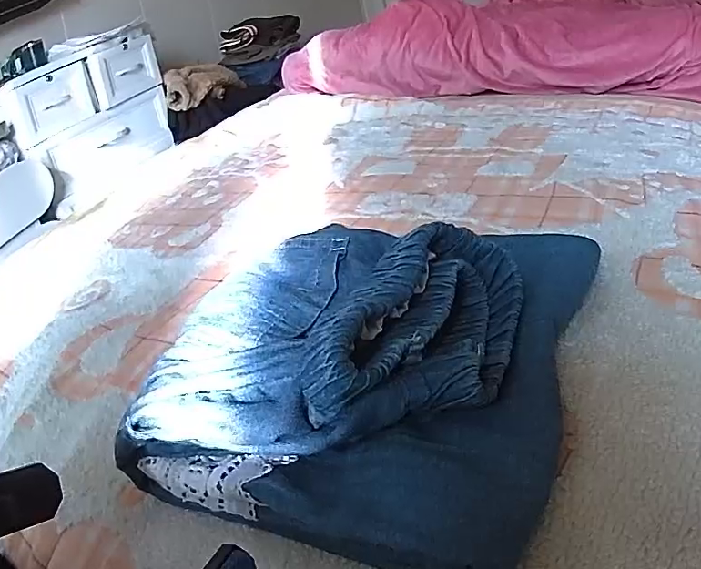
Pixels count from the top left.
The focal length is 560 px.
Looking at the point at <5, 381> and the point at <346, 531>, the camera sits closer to the point at <346, 531>.
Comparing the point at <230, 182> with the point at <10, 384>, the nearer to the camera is the point at <10, 384>.
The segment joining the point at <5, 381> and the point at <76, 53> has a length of 58.3 inches.
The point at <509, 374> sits 9.0 inches from the camera.
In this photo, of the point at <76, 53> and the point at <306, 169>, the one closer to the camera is the point at <306, 169>.
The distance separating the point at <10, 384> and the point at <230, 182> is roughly 14.5 inches.
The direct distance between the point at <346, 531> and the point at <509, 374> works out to 3.9 inches.
